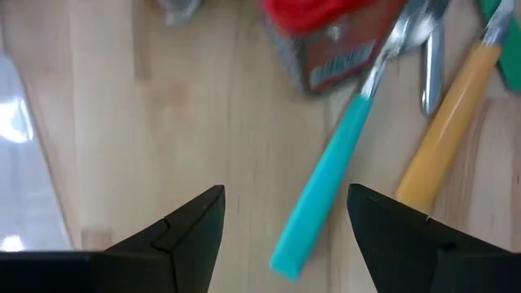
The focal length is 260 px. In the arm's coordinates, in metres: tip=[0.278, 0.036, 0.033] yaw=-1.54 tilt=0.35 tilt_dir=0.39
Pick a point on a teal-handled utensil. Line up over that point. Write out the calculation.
Teal-handled utensil: at (321, 189)
Spot straight below the gripper: (290, 179)
Gap right in the image ≈ 0.018 m
Gap up in the image ≈ -0.005 m
Image right, in the arm's axes = (cos(yaw), sin(yaw)) = (cos(-1.54), sin(-1.54)) = (0.031, -1.000)
Image up, in the arm's axes = (-sin(yaw), cos(yaw)) = (1.000, 0.031)
Move = gap right × image right + gap up × image up = 0.018 × (0.031, -1.000) + (-0.005) × (1.000, 0.031) = (-0.004, -0.018) m
Goal = tip + move = (0.278, 0.036) + (-0.004, -0.018) = (0.274, 0.018) m
Distance to move = √((-0.004)² + (-0.018)²) = 0.018 m
Lined up before moving (within 0.02 m)? 0.018 < 0.02, so yes
